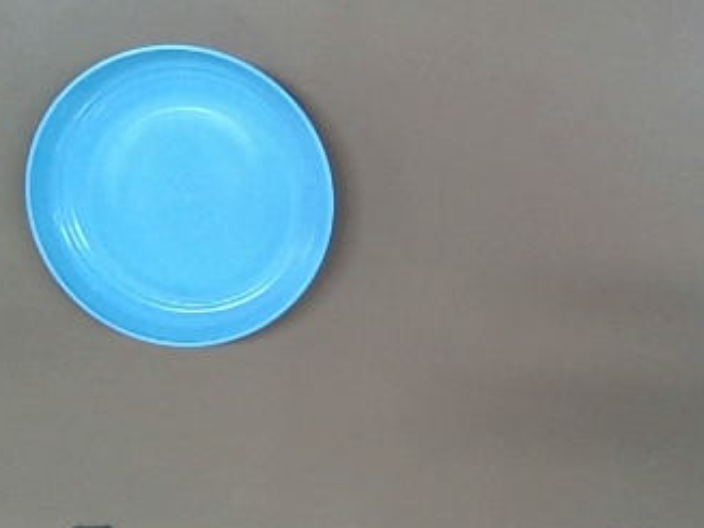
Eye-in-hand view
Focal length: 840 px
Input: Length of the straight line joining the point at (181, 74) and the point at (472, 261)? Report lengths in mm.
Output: 228 mm.
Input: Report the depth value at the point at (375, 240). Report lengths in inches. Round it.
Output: 22 in.
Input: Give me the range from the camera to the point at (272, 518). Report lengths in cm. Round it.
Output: 62 cm.
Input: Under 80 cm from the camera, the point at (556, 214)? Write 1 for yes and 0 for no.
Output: 1
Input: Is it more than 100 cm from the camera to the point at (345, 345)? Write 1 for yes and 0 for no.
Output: 0
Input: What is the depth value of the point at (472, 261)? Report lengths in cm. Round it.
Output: 57 cm.
